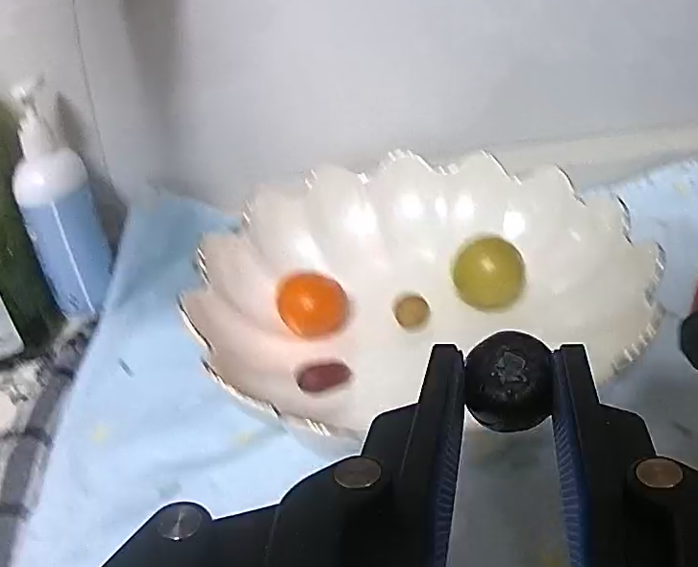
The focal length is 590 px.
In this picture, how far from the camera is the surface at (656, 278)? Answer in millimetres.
297 millimetres.
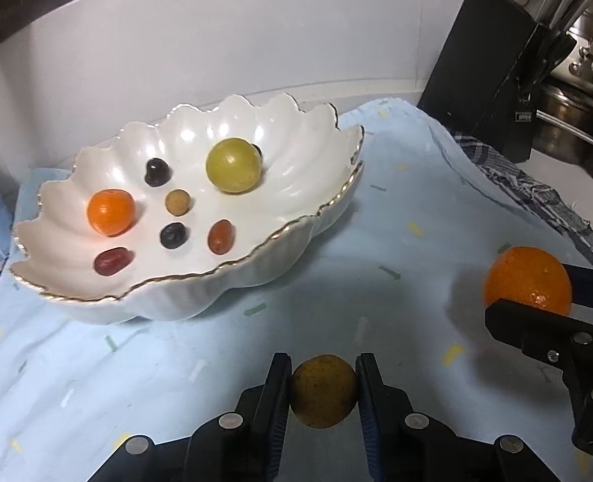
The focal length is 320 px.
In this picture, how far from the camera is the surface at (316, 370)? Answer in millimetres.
100 millimetres.
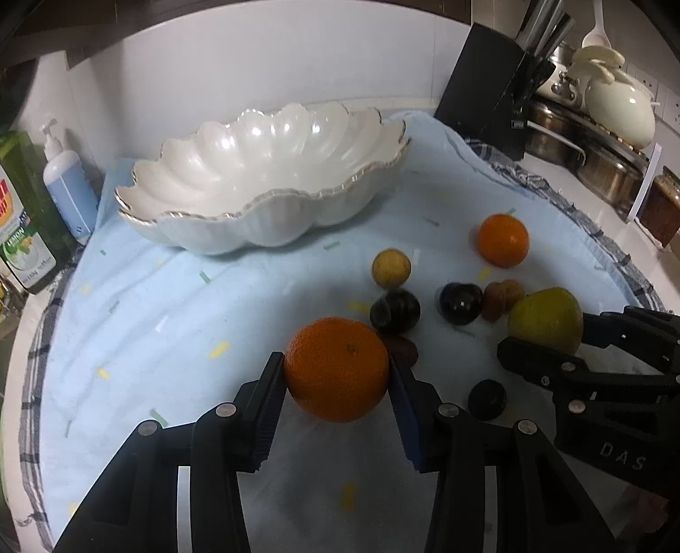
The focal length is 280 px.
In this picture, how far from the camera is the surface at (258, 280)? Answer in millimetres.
188 millimetres.
